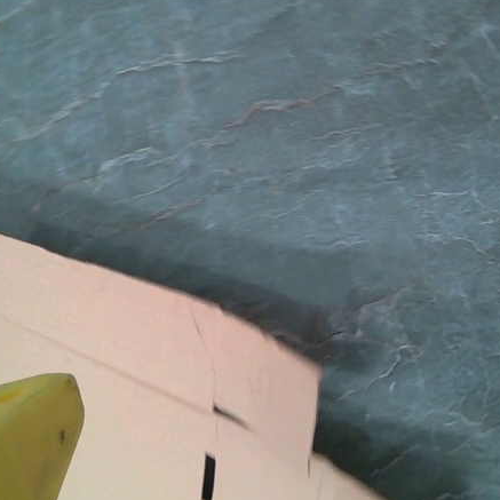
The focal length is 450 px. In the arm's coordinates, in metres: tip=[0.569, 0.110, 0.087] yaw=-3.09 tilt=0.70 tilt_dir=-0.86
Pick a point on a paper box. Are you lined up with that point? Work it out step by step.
Paper box: pixel (102, 334)
Going straight down, the gripper lands at: (387, 346)
Gap right in the picture ≈ -0.112 m
Gap up in the picture ≈ -0.001 m
Picture right, in the arm's axes = (cos(yaw), sin(yaw)) = (cos(-3.09), sin(-3.09)) = (-0.999, -0.052)
Picture up, in the arm's axes = (-sin(yaw), cos(yaw)) = (0.052, -0.999)
Move = gap right × picture right + gap up × picture up = -0.112 × (-0.999, -0.052) + (-0.001) × (0.052, -0.999) = (0.112, 0.007) m
New position = tip + move = (0.569, 0.110) + (0.112, 0.007) = (0.681, 0.117) m
Distance to move = √(0.112² + 0.007²) = 0.112 m
Lined up (within 0.02 m)? 0.112 ≥ 0.02, so no
